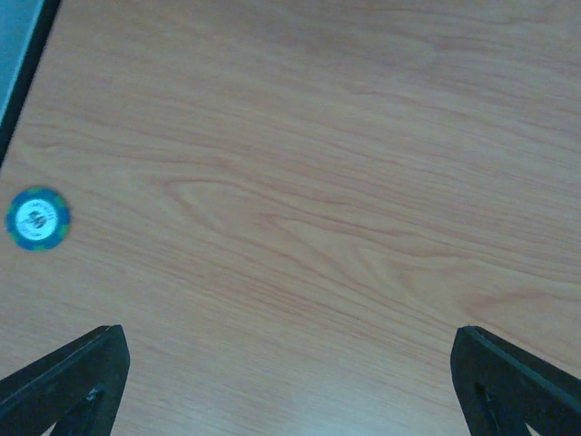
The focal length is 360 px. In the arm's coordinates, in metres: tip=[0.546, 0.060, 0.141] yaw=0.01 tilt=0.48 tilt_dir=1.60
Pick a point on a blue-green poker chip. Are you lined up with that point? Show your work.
Blue-green poker chip: at (37, 215)
Going straight down, the gripper lands at: (291, 283)
Gap right in the image ≈ -0.161 m
Gap up in the image ≈ 0.043 m
Image right, in the arm's axes = (cos(yaw), sin(yaw)) = (cos(0.01), sin(0.01)) = (1.000, 0.010)
Image up, in the arm's axes = (-sin(yaw), cos(yaw)) = (-0.010, 1.000)
Move = gap right × image right + gap up × image up = -0.161 × (1.000, 0.010) + 0.043 × (-0.010, 1.000) = (-0.161, 0.041) m
Target = tip + move = (0.546, 0.060) + (-0.161, 0.041) = (0.385, 0.101) m
Distance to move = √((-0.161)² + 0.041²) = 0.166 m
Lined up (within 0.02 m)? 0.166 ≥ 0.02, so no
